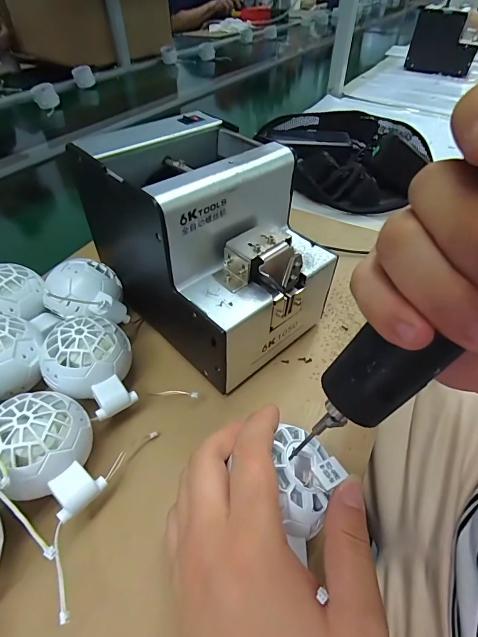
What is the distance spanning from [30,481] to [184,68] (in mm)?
1408

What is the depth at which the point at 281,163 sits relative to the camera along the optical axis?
263mm

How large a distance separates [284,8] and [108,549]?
236.7 centimetres

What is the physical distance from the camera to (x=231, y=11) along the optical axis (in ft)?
5.769

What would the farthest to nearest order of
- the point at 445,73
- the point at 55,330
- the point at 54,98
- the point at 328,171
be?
the point at 445,73
the point at 54,98
the point at 328,171
the point at 55,330

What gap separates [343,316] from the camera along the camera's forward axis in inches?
13.73

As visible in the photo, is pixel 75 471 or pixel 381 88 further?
pixel 381 88

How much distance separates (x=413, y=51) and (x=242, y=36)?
0.801 m

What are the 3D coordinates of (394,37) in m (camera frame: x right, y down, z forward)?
(0.766, -1.384, 1.729)

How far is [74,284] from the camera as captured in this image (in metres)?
0.286

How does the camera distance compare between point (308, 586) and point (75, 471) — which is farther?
point (75, 471)

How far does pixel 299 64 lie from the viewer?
217.4cm

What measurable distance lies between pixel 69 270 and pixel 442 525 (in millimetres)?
415

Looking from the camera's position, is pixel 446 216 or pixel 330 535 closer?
pixel 446 216

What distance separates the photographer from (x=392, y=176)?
1.658 ft

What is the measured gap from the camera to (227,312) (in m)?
0.237

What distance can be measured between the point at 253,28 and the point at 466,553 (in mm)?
1983

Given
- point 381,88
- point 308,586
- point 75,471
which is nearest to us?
point 308,586

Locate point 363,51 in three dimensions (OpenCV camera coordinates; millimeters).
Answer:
(611, -1314, 1726)

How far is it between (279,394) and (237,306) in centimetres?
9.1

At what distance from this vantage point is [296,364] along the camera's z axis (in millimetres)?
306

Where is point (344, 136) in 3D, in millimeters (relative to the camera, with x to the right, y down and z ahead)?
(170, -293, 564)

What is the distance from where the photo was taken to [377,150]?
19.63 inches
